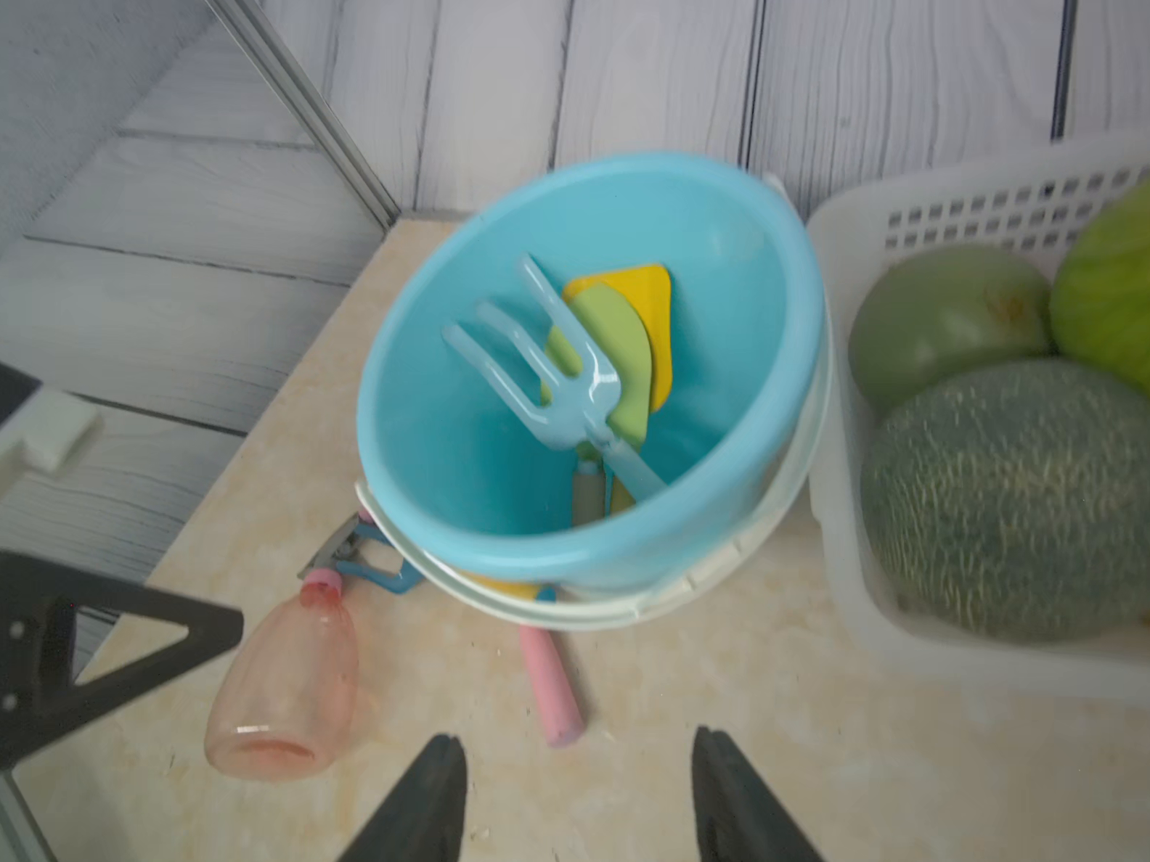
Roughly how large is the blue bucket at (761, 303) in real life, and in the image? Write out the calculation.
Actual size: about 20.6 cm
Edges: (489, 576), (694, 157)
Size in pixels = sqrt((694 - 489)^2 + (576 - 157)^2) = 466 px
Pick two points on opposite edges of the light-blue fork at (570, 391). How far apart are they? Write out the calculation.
Actual size: about 6.2 cm
Edges: (529, 429), (607, 358)
Size in pixels = sqrt((607 - 529)^2 + (429 - 358)^2) = 105 px
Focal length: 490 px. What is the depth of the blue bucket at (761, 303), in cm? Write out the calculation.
Depth = focal length * actual size / size in pixels = 490 * 20.6 / 466 = 21.7 cm
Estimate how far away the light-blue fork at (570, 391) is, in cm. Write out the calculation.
Depth = focal length * actual size / size in pixels = 490 * 6.2 / 105 = 28.9 cm
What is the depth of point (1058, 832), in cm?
22.6
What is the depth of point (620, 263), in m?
0.299
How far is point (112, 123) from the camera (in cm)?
47.0
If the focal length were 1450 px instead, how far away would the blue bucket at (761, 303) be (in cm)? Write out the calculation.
Depth = focal length * actual size / size in pixels = 1450 * 20.6 / 466 = 64.1 cm
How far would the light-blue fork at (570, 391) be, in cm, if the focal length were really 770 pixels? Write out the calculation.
Depth = focal length * actual size / size in pixels = 770 * 6.2 / 105 = 45.5 cm
